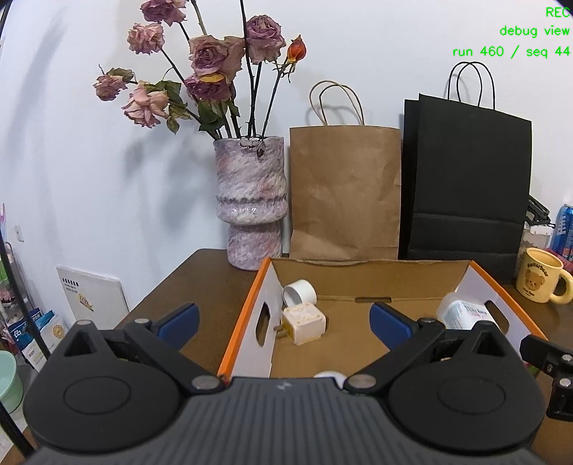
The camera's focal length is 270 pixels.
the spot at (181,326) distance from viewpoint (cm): 11
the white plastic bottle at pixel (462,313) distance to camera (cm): 24
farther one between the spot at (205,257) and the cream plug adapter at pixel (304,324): spot at (205,257)
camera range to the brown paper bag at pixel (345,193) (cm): 46
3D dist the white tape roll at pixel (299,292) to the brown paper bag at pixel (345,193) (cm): 21
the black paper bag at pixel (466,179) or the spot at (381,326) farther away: black paper bag at pixel (466,179)
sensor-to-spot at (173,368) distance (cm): 6
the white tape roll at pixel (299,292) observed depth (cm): 35
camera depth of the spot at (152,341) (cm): 8
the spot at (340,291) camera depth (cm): 40
